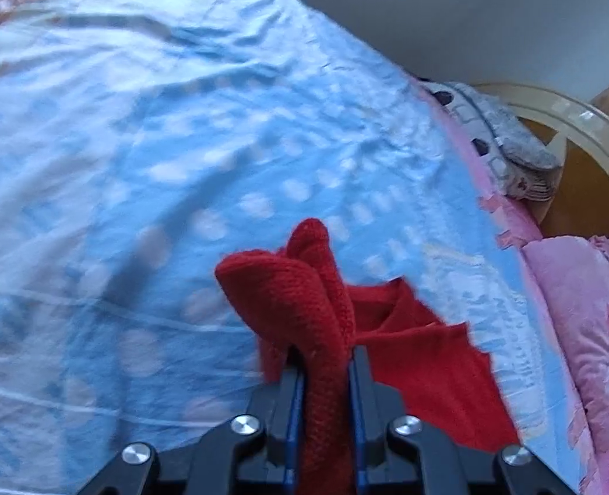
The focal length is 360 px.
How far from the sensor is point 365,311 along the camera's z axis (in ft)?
1.008

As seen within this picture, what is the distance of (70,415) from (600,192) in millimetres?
1425

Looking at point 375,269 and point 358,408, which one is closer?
point 358,408

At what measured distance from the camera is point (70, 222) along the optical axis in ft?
0.652

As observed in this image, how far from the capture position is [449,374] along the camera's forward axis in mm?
320

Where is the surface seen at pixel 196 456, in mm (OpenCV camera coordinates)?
(-23, 43, 63)

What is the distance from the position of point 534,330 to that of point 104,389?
692 millimetres

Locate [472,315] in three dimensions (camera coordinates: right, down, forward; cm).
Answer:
(22.6, 9.0, 43.8)

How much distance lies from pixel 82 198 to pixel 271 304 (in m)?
0.181

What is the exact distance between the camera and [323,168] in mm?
413

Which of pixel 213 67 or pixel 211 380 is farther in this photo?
pixel 213 67

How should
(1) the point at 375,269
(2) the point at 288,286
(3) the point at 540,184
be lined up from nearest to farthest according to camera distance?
(2) the point at 288,286 < (1) the point at 375,269 < (3) the point at 540,184

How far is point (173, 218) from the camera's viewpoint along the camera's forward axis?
0.252 meters

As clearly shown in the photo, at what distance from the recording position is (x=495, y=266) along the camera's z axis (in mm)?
593

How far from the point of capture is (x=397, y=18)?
164.9cm

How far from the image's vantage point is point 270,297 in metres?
0.117

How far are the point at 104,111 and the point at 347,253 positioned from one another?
26.6 cm

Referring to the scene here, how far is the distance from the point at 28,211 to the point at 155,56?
261 mm

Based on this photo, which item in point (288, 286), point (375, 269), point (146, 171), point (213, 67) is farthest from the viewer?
point (213, 67)

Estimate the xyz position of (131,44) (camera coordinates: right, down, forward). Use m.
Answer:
(-0.207, -0.242, 0.339)

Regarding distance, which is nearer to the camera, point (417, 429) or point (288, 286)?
point (417, 429)

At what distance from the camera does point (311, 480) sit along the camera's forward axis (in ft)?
0.299

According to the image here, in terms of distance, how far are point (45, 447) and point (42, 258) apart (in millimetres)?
110
